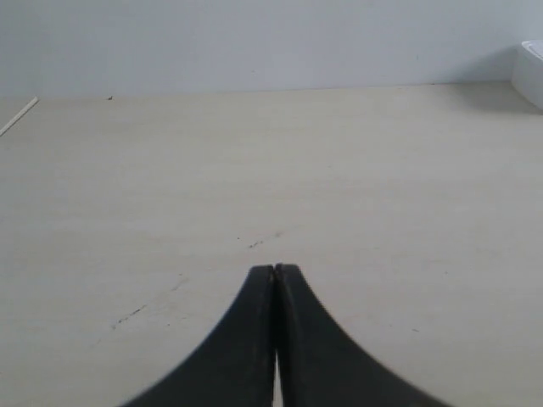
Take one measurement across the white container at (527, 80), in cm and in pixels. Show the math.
Actual size: about 8.6 cm
Opposite edges: (527, 41), (527, 98)
Apparent size = 98 - 41 = 57 px
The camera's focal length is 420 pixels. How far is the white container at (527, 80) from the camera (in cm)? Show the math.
Distance from the camera = focal length * actual size / apparent size = 420 * 8.6 / 57 = 63.4 cm
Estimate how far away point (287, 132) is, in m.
0.559
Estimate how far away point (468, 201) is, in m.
0.423
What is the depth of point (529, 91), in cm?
60.5
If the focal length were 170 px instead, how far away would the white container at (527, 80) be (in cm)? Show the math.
Distance from the camera = focal length * actual size / apparent size = 170 * 8.6 / 57 = 25.6 cm
